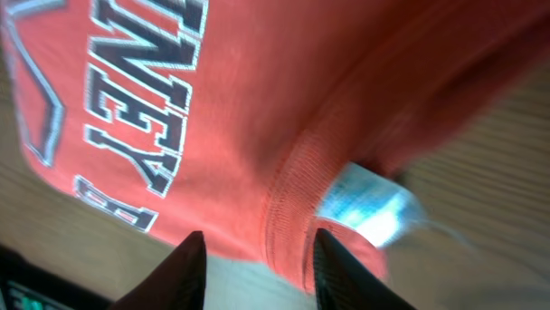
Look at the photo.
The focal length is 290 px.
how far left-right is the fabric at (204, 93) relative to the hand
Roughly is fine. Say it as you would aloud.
left: three centimetres
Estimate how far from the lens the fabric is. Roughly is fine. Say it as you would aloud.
seventeen centimetres
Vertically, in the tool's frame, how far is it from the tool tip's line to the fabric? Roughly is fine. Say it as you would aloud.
up: three centimetres
